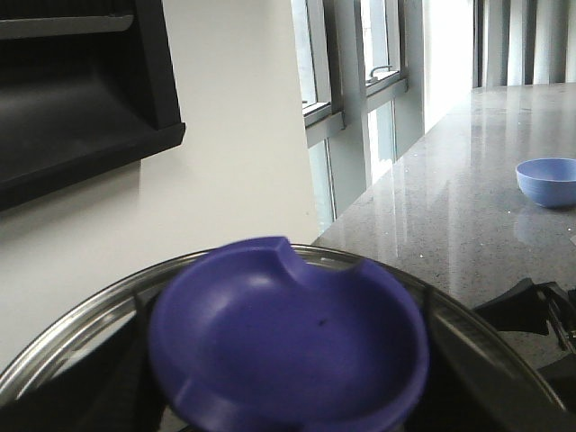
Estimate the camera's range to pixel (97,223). Around 46.6 centimeters.
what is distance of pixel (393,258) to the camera I'd estimate 78.6 centimeters.
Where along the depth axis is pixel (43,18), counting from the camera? I'd estimate 34.3 centimeters.
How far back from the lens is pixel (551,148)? The depth is 123.7 centimeters.
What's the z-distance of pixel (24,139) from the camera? Pixel (24,139) sits about 35.2 centimeters away.
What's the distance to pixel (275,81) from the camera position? It's roughly 72.1 centimeters from the lens.
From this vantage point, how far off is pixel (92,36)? Depth: 41.9 centimeters.
